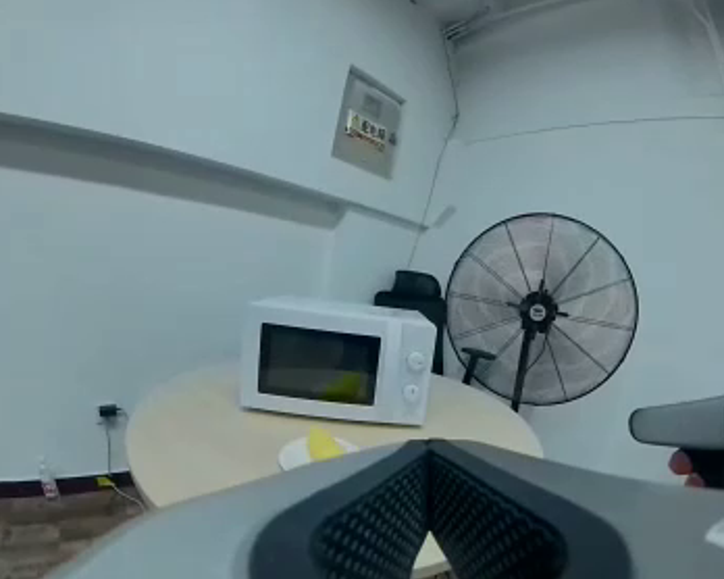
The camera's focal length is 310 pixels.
(1) What's the depth to the spot at (338, 76)?
A. 73 centimeters
B. 153 centimeters
Solution: B
(2) What depth would a depth sensor at the camera report for the corn cob at (317, 442)?
A. 17 centimeters
B. 57 centimeters
C. 31 centimeters
D. 9 centimeters
Solution: B
(3) Which is more close to camera, the spot at (631, 400) or the spot at (687, 452)?
A. the spot at (631, 400)
B. the spot at (687, 452)
Solution: B
(4) which is deeper the spot at (510, 21) or the spot at (697, 394)
A. the spot at (510, 21)
B. the spot at (697, 394)
Solution: A
(5) Camera-to-spot at (492, 253) range?
A. 120 centimeters
B. 70 centimeters
Solution: A
